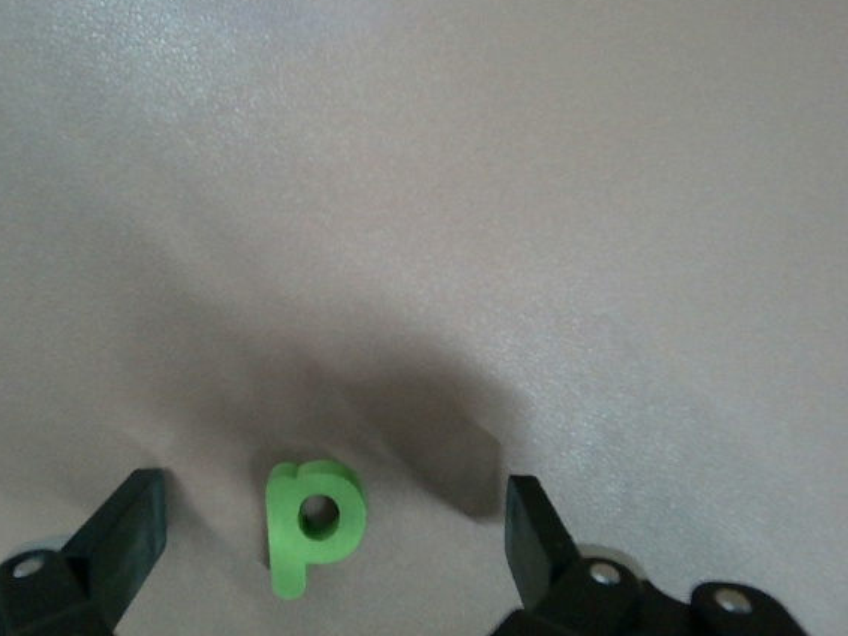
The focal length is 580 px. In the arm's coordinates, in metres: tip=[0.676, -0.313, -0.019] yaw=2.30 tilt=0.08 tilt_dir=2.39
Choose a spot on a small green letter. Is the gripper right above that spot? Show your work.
Small green letter: pixel (300, 542)
Spot straight below the gripper: (336, 502)
Gap right in the picture ≈ -0.009 m
Gap up in the picture ≈ -0.001 m
Picture right, in the arm's axes = (cos(yaw), sin(yaw)) = (cos(2.30), sin(2.30)) = (-0.666, 0.746)
Picture up, in the arm's axes = (-sin(yaw), cos(yaw)) = (-0.746, -0.666)
Move = gap right * picture right + gap up * picture up = -0.009 * (-0.666, 0.746) + (-0.001) * (-0.746, -0.666) = (0.007, -0.006) m
Goal = tip + move = (0.676, -0.313) + (0.007, -0.006) = (0.683, -0.319) m
Distance to move = sqrt(0.007^2 + (-0.006)^2) = 0.009 m
Lined up (within 0.02 m)? 0.009 < 0.02, so yes
